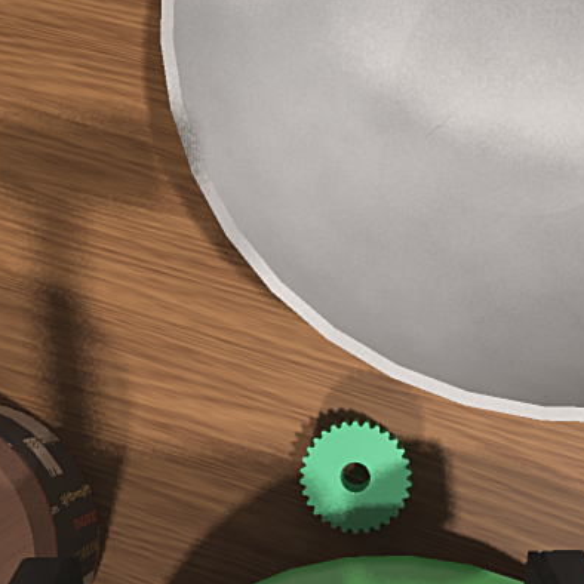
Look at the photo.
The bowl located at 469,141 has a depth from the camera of 20.3 cm.
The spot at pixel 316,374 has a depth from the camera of 20.6 cm.
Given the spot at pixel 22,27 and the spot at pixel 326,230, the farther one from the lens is the spot at pixel 22,27.
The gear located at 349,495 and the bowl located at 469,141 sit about 11.1 cm from each other.
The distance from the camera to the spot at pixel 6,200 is 22.6 cm.
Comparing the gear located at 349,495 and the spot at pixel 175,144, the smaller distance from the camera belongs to the gear located at 349,495.
